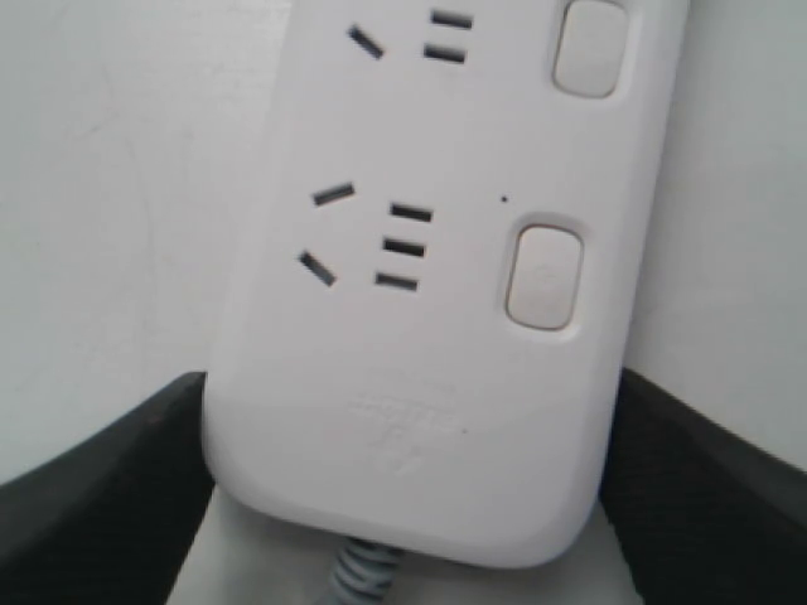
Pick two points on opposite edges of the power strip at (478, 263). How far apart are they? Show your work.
True size: about 6.9 cm
Endpoints: (258, 223), (635, 292)
Size in the image = sqrt((635 - 258)^2 + (292 - 223)^2) = 383 px
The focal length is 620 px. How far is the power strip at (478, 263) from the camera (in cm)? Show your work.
Distance from the camera = focal length * true size / size in the image = 620 * 6.9 / 383 = 11.2 cm
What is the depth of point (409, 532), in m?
0.10
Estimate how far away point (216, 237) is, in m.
0.14
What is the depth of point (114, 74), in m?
0.14
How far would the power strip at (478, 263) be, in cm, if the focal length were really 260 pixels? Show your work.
Distance from the camera = focal length * true size / size in the image = 260 * 6.9 / 383 = 4.7 cm
